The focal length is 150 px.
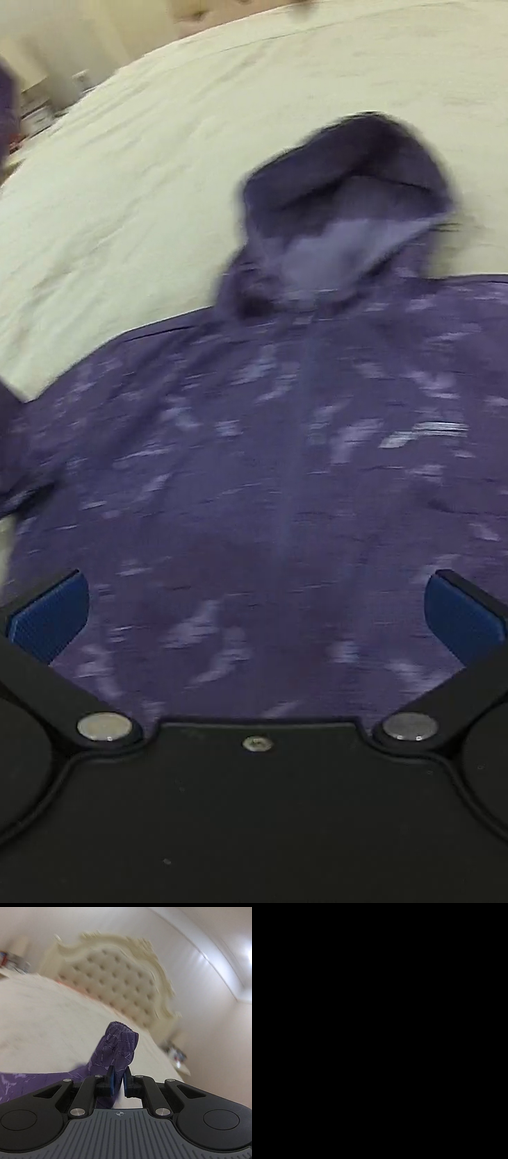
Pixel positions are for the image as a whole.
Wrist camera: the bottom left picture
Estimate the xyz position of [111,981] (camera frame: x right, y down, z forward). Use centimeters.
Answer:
(-14.8, -54.3, 144.3)

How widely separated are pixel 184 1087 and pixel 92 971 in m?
1.490

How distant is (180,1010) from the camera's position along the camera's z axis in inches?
68.91

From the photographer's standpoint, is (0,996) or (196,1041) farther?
(196,1041)

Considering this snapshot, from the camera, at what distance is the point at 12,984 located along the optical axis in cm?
56.8

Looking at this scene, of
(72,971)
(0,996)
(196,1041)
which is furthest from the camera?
(196,1041)

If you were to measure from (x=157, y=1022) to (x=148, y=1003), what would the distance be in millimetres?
270

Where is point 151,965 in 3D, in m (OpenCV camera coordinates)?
(0.287, -0.744, 1.467)

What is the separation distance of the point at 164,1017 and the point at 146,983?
1.565 ft

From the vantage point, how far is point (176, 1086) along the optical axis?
0.088 m

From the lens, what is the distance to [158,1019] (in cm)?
171.6

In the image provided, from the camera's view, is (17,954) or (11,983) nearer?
(11,983)

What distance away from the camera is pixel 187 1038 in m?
1.910

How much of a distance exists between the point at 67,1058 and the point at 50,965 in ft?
4.070

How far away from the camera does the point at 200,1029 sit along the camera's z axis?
188.5 cm

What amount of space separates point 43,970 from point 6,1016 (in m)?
1.138

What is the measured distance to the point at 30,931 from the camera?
41.68 inches

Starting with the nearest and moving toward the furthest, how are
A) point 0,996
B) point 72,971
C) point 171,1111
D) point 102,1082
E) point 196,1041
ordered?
1. point 171,1111
2. point 102,1082
3. point 0,996
4. point 72,971
5. point 196,1041

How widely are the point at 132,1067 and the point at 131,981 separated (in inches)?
40.01

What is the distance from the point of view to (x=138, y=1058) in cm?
93.1

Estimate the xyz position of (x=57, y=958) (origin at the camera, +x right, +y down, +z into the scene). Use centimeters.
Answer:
(-69.8, -77.8, 122.7)

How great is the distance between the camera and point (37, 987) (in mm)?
765

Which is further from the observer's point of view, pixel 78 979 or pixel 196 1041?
pixel 196 1041
